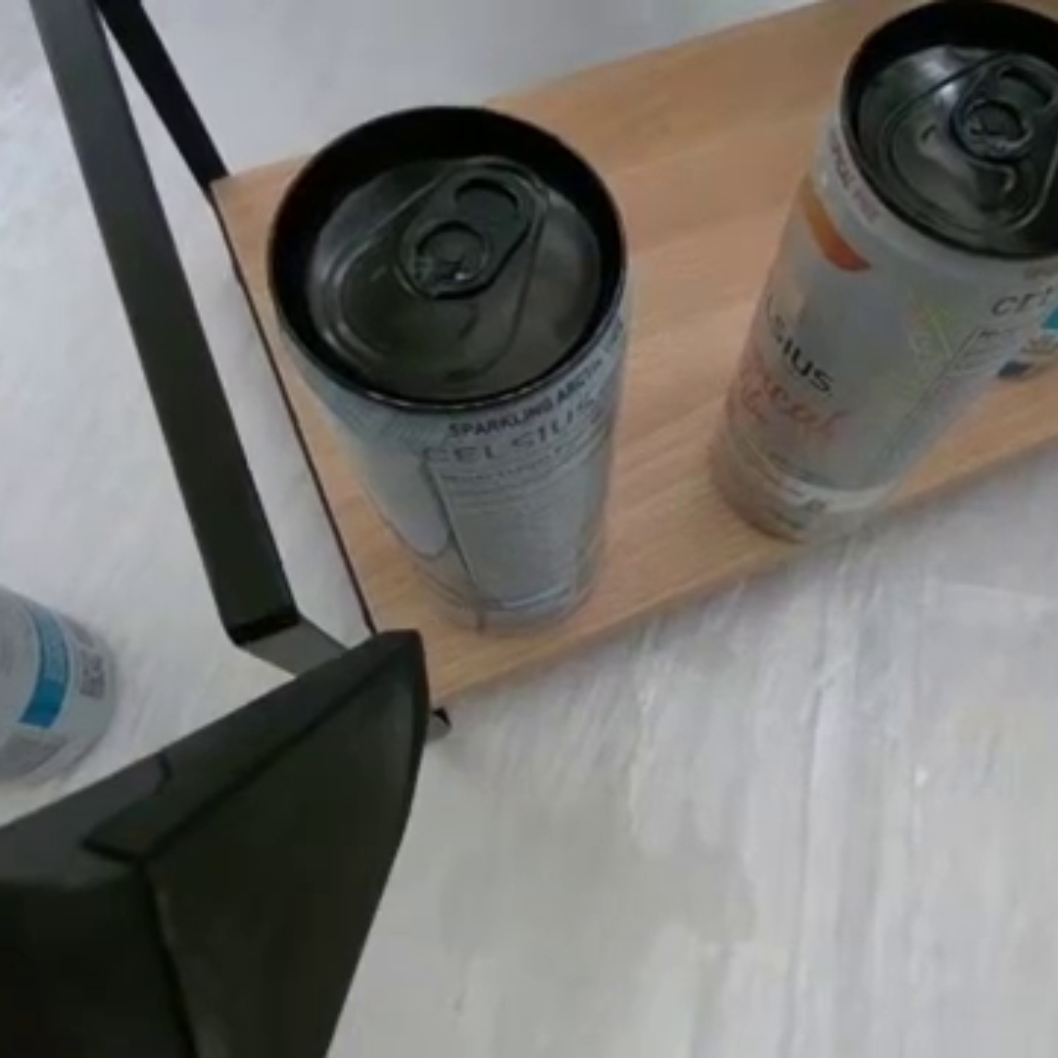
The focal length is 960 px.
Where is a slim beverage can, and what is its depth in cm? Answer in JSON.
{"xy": [980, 160], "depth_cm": 16.2}
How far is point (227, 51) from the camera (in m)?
0.397
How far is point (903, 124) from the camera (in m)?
0.163
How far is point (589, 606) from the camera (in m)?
0.289
